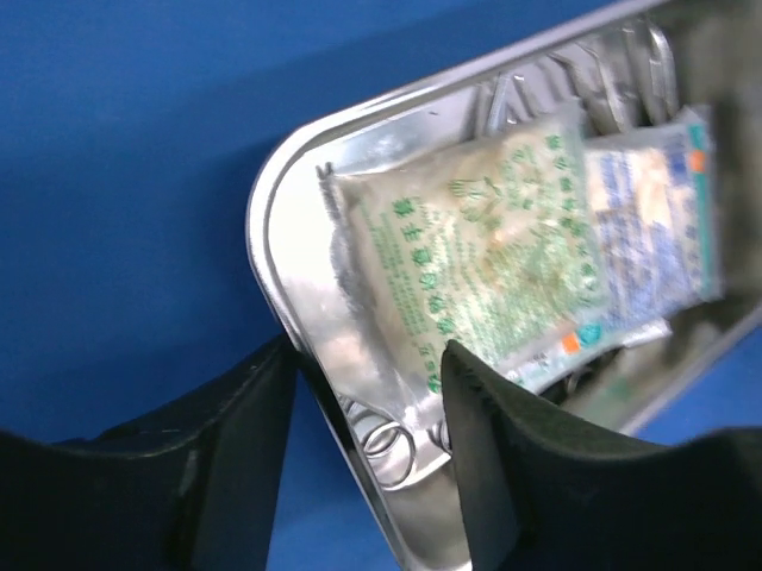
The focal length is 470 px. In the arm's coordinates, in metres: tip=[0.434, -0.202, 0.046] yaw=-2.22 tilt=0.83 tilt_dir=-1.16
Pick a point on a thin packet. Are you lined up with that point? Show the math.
Thin packet: pixel (472, 234)
Spot straight below the gripper: (354, 341)
Gap right in the picture ≈ 0.035 m
Gap up in the picture ≈ 0.035 m
Picture right, in the arm's axes = (cos(yaw), sin(yaw)) = (cos(-2.22), sin(-2.22)) = (-0.605, -0.797)
Picture up, in the arm's axes = (-sin(yaw), cos(yaw)) = (0.797, -0.605)
Move = gap right × picture right + gap up × picture up = 0.035 × (-0.605, -0.797) + 0.035 × (0.797, -0.605) = (0.007, -0.049) m
Target = tip + move = (0.434, -0.202) + (0.007, -0.049) = (0.441, -0.251) m
Length of the move = √(0.007² + (-0.049)²) = 0.049 m
Lined up (within 0.02 m)? 0.049 ≥ 0.02, so no
